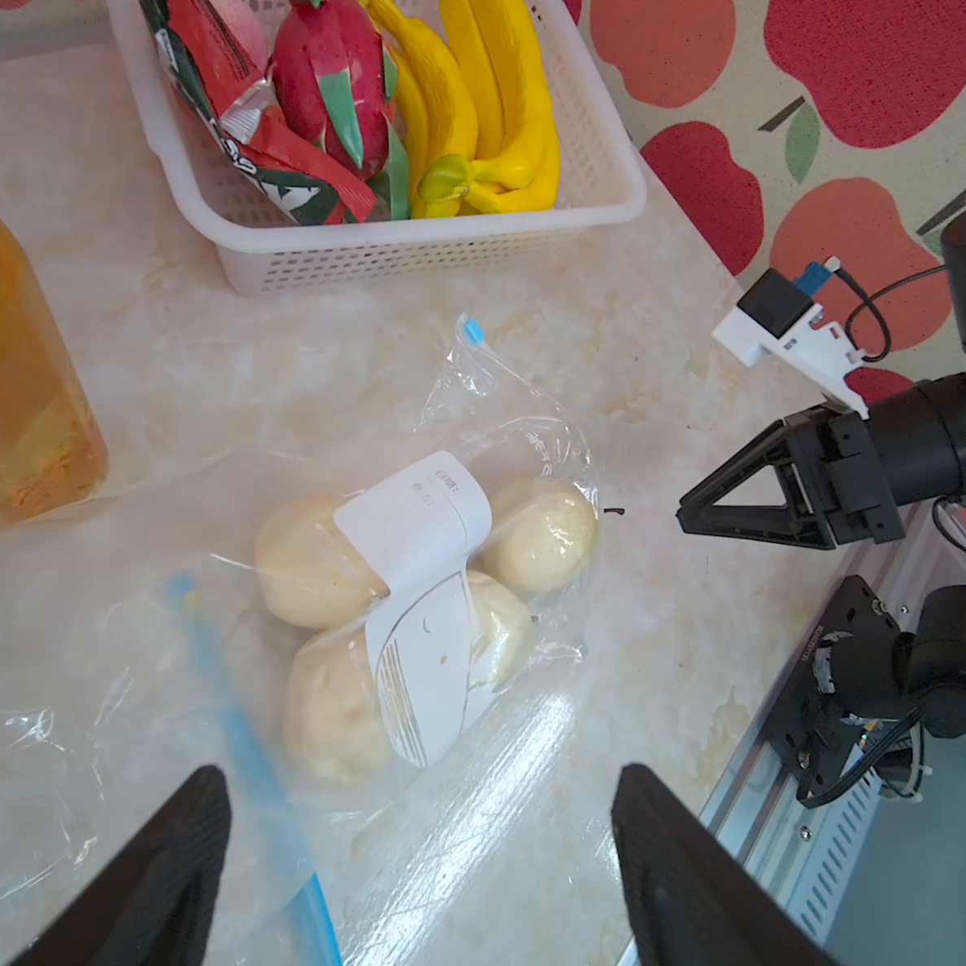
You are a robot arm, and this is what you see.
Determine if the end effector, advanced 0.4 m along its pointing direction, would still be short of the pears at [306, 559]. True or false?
False

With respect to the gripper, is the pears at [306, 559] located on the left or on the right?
It's left for the pears at [306, 559].

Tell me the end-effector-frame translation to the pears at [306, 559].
It's 0.065 m left, 0.082 m down and 0.185 m forward.

